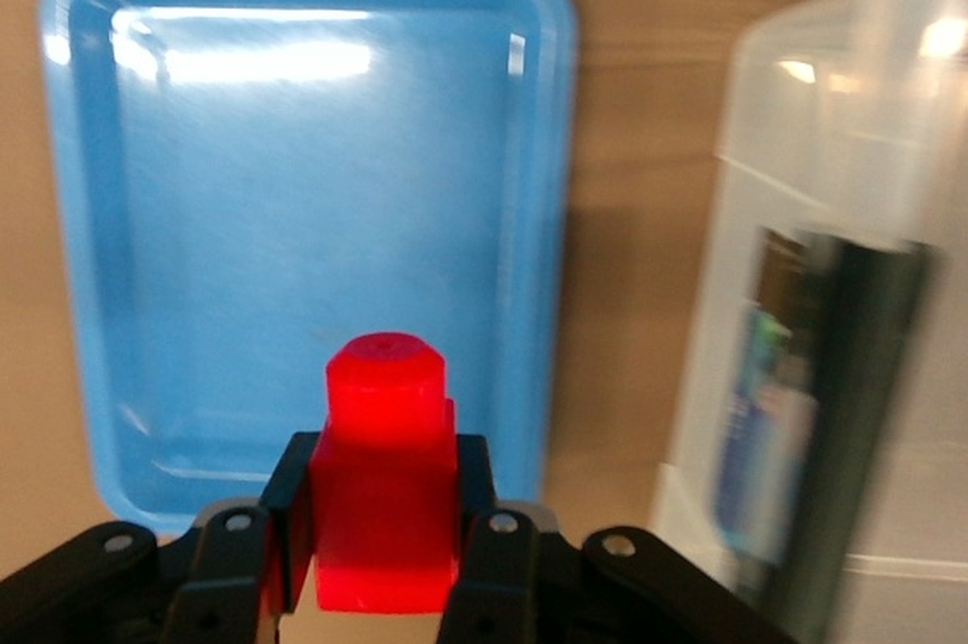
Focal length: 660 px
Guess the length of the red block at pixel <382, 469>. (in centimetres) Around 6.0 centimetres, longest side.
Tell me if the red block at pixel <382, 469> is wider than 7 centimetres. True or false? false
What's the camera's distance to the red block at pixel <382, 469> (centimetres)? The depth is 13.8 centimetres.
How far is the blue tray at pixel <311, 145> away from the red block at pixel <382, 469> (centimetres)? About 25.2 centimetres, straight-line.
